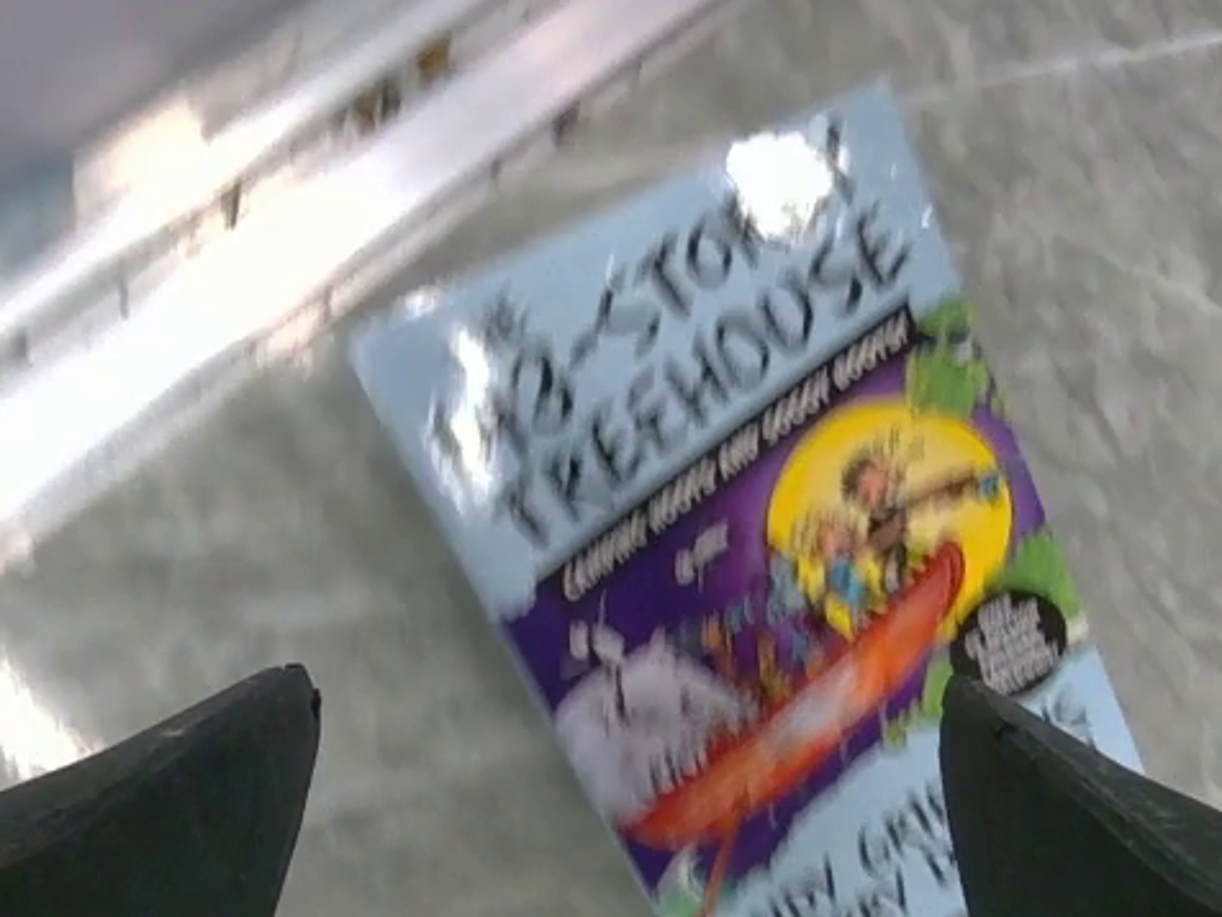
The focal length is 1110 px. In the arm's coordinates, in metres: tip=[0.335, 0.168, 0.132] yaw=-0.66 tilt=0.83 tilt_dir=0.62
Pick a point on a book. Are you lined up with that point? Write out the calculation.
Book: at (684, 401)
Where the gripper would land if it went straight down: (508, 602)
Gap right in the picture ≈ 0.039 m
Gap up in the picture ≈ 0.046 m
Picture right, in the arm's axes = (cos(yaw), sin(yaw)) = (cos(-0.66), sin(-0.66)) = (0.790, -0.613)
Picture up, in the arm's axes = (-sin(yaw), cos(yaw)) = (0.613, 0.790)
Move = gap right × picture right + gap up × picture up = 0.039 × (0.790, -0.613) + 0.046 × (0.613, 0.790) = (0.059, 0.012) m
Target = tip + move = (0.335, 0.168) + (0.059, 0.012) = (0.394, 0.180) m
Distance to move = √(0.059² + 0.012²) = 0.060 m
Lined up (within 0.02 m)? 0.060 ≥ 0.02, so no
